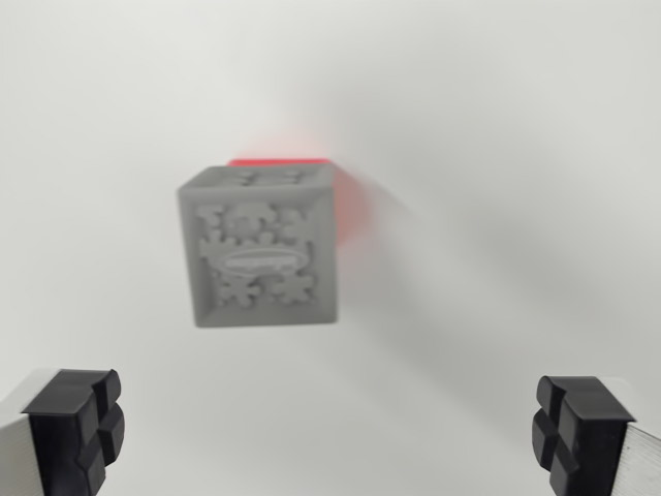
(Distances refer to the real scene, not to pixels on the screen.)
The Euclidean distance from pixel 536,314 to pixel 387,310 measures 3.5 inches.
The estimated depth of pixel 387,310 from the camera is 12.2 inches.
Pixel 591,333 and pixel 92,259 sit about 11.7 inches from each other.
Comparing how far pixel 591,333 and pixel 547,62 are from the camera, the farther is pixel 591,333.
